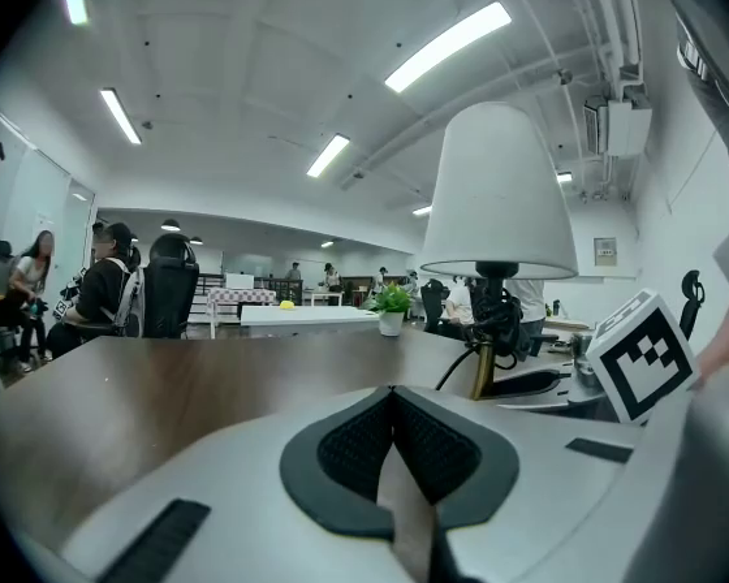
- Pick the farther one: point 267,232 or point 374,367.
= point 267,232
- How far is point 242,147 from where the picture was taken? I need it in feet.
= 10.2
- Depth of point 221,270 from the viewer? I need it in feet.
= 15.4
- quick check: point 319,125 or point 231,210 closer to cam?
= point 319,125
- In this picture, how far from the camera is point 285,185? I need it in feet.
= 12.8
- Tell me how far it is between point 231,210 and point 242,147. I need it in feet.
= 4.1
